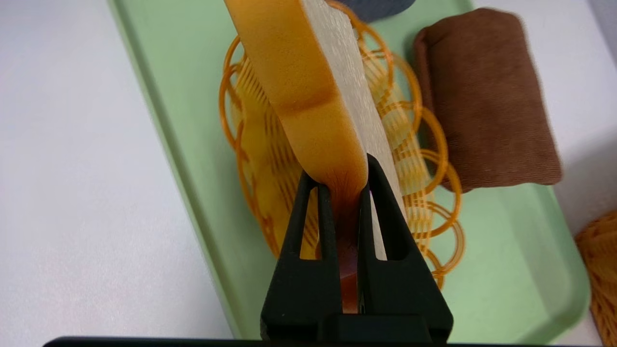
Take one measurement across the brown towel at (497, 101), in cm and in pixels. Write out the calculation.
True size: about 6.7 cm
Opposite edges: (438, 118), (540, 89)
Apparent size = sqrt((540 - 438)^2 + (118 - 89)^2) = 106 px
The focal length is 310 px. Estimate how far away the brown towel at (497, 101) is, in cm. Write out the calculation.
Distance from the camera = focal length * true size / apparent size = 310 * 6.7 / 106 = 19.6 cm
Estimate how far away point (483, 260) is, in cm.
24.5
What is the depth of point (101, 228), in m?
0.181
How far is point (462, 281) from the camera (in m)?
0.237
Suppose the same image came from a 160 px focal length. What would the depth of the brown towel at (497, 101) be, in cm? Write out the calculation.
Distance from the camera = focal length * true size / apparent size = 160 * 6.7 / 106 = 10.1 cm
